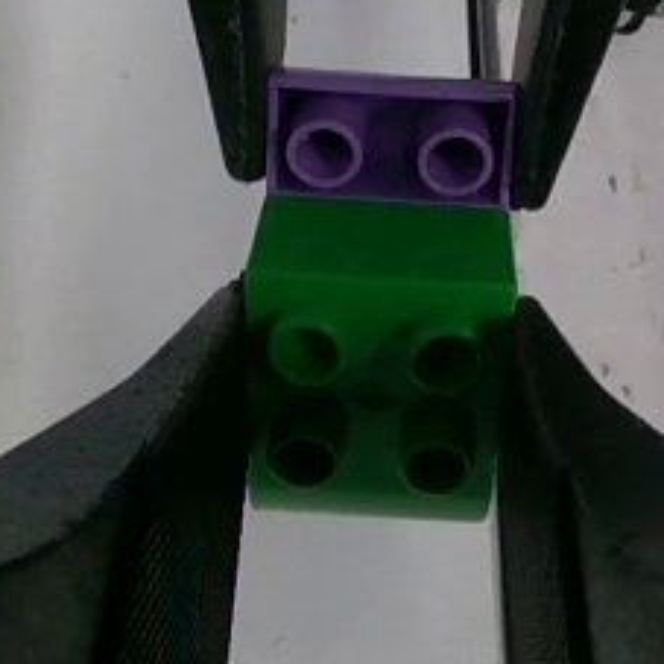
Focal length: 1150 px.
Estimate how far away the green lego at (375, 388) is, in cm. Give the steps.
Physical size ≈ 4.0 cm
Edge pixels: (368, 516), (386, 206)
Size in the image = √((386 − 368)² + (516 − 206)²) = 311 px
Distance from the camera = focal length × physical size / size in the image = 1150 × 4.0 / 311 = 14.8 cm
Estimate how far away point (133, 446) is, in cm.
9.5
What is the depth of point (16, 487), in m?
0.086
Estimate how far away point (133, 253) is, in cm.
39.5
